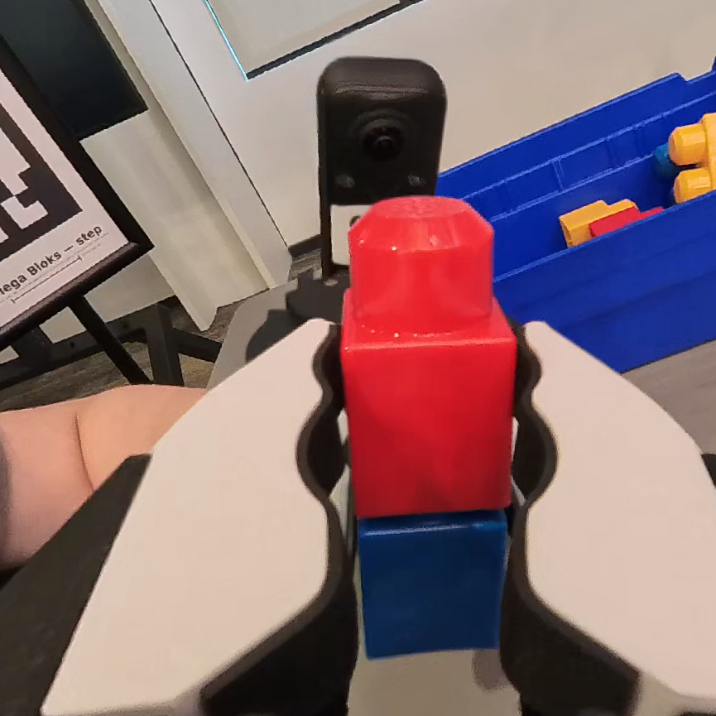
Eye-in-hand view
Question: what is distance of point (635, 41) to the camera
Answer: 259.3 cm

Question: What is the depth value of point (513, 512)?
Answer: 13.4 cm

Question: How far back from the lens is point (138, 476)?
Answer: 9.4 cm

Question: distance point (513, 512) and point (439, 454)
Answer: 2.4 cm

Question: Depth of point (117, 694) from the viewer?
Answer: 6.6 cm

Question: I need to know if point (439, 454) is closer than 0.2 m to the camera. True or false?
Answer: true

